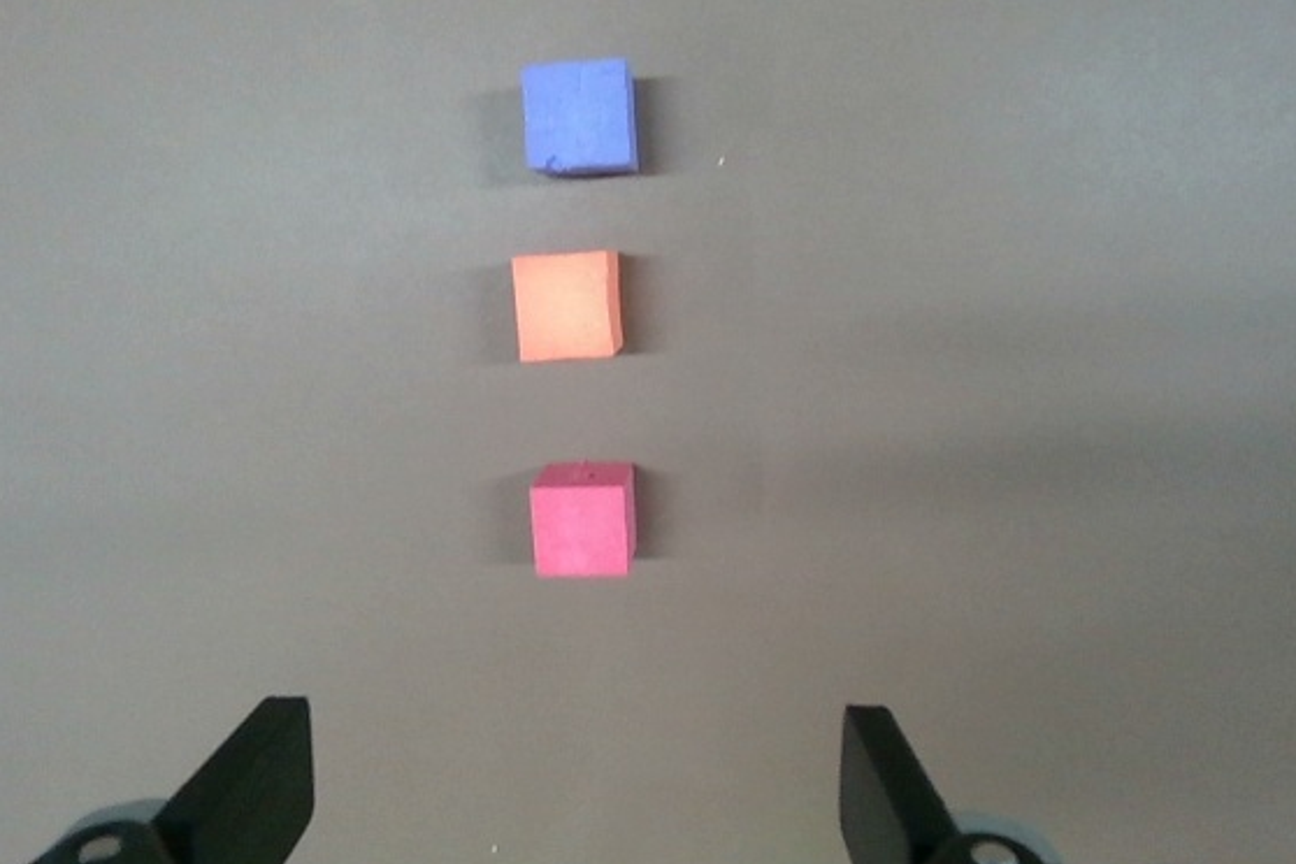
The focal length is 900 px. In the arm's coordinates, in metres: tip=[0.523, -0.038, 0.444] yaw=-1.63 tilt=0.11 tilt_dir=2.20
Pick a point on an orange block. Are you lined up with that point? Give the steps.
Orange block: at (567, 305)
Spot straight below the gripper: (675, 403)
Offset right in the image ≈ -0.060 m
Offset up in the image ≈ 0.070 m
Image right, in the arm's axes = (cos(yaw), sin(yaw)) = (cos(-1.63), sin(-1.63)) = (-0.059, -0.998)
Image up, in the arm's axes = (-sin(yaw), cos(yaw)) = (0.998, -0.059)
Move = offset right × image right + offset up × image up = -0.060 × (-0.059, -0.998) + 0.070 × (0.998, -0.059) = (0.073, 0.056) m
Target = tip + move = (0.523, -0.038) + (0.073, 0.056) = (0.596, 0.018) m
Distance to move = √(0.073² + 0.056²) = 0.092 m
Lined up (within 0.02 m)? 0.092 ≥ 0.02, so no
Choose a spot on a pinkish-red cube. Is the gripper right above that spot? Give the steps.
Pinkish-red cube: at (584, 521)
Spot straight below the gripper: (675, 403)
Offset right in the image ≈ -0.056 m
Offset up in the image ≈ -0.065 m
Image right, in the arm's axes = (cos(yaw), sin(yaw)) = (cos(-1.63), sin(-1.63)) = (-0.059, -0.998)
Image up, in the arm's axes = (-sin(yaw), cos(yaw)) = (0.998, -0.059)
Move = offset right × image right + offset up × image up = -0.056 × (-0.059, -0.998) + (-0.065) × (0.998, -0.059) = (-0.062, 0.060) m
Target = tip + move = (0.523, -0.038) + (-0.062, 0.060) = (0.461, 0.022) m
Distance to move = √((-0.062)² + 0.060²) = 0.086 m
Lined up (within 0.02 m)? 0.086 ≥ 0.02, so no
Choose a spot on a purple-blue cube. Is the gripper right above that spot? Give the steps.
Purple-blue cube: at (579, 117)
Spot straight below the gripper: (675, 403)
Offset right in the image ≈ -0.050 m
Offset up in the image ≈ 0.178 m
Image right, in the arm's axes = (cos(yaw), sin(yaw)) = (cos(-1.63), sin(-1.63)) = (-0.059, -0.998)
Image up, in the arm's axes = (-sin(yaw), cos(yaw)) = (0.998, -0.059)
Move = offset right × image right + offset up × image up = -0.050 × (-0.059, -0.998) + 0.178 × (0.998, -0.059) = (0.181, 0.039) m
Target = tip + move = (0.523, -0.038) + (0.181, 0.039) = (0.704, 0.001) m
Distance to move = √(0.181² + 0.039²) = 0.185 m
Lined up (within 0.02 m)? 0.185 ≥ 0.02, so no
